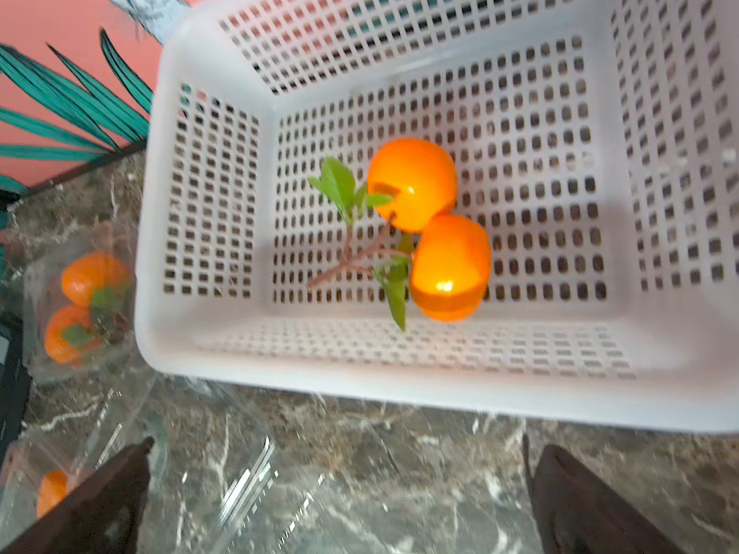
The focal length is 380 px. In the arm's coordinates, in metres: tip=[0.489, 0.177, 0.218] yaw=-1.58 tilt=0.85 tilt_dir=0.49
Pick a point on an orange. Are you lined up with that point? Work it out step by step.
Orange: at (413, 172)
Where the gripper would land if lowered vertically: (439, 412)
Offset right in the image ≈ -0.016 m
Offset up in the image ≈ 0.127 m
Image right, in the arm's axes = (cos(yaw), sin(yaw)) = (cos(-1.58), sin(-1.58)) = (-0.009, -1.000)
Image up, in the arm's axes = (-sin(yaw), cos(yaw)) = (1.000, -0.009)
Move = offset right · image right + offset up · image up = -0.016 · (-0.009, -1.000) + 0.127 · (1.000, -0.009) = (0.127, 0.015) m
Target = tip + move = (0.489, 0.177) + (0.127, 0.015) = (0.616, 0.192) m
Distance to move = √(0.127² + 0.015²) = 0.128 m
Lined up (within 0.02 m)? 0.128 ≥ 0.02, so no
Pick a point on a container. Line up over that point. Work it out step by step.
Container: at (565, 34)
Where the gripper would land if lowered vertically: (439, 412)
Offset right in the image ≈ 0.080 m
Offset up in the image ≈ 0.226 m
Image right, in the arm's axes = (cos(yaw), sin(yaw)) = (cos(-1.58), sin(-1.58)) = (-0.009, -1.000)
Image up, in the arm's axes = (-sin(yaw), cos(yaw)) = (1.000, -0.009)
Move = offset right · image right + offset up · image up = 0.080 · (-0.009, -1.000) + 0.226 · (1.000, -0.009) = (0.225, -0.082) m
Target = tip + move = (0.489, 0.177) + (0.225, -0.082) = (0.714, 0.095) m
Distance to move = √(0.225² + (-0.082)²) = 0.239 m
Lined up already (within 0.02 m)? 0.239 ≥ 0.02, so no
